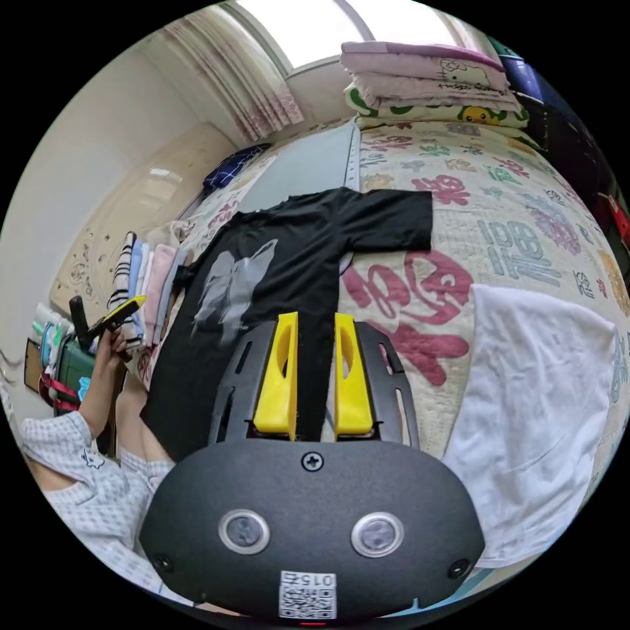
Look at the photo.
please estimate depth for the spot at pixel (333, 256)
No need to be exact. Roughly 0.30 m.
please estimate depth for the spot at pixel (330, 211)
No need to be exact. Roughly 0.36 m.
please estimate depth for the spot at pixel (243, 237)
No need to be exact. Roughly 0.47 m.
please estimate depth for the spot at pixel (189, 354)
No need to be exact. Roughly 0.37 m.
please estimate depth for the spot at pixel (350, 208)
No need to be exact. Roughly 0.35 m.
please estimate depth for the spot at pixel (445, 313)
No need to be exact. Roughly 0.21 m.
